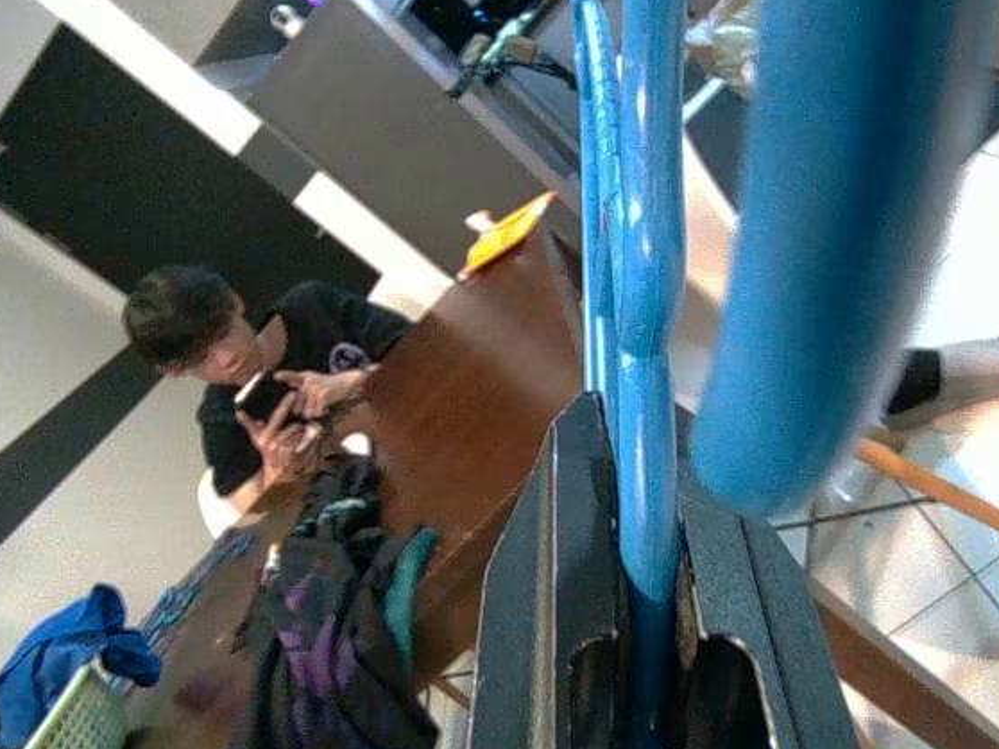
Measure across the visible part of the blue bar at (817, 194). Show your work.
True span ≈ 1.3 cm
Endpoints: (745, 184), (946, 213)
Span in the image = sqrt((946 - 745)^2 + (213 - 184)^2) = 203 px
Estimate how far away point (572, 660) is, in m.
0.063
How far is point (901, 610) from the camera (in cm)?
101.2
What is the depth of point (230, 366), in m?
1.297
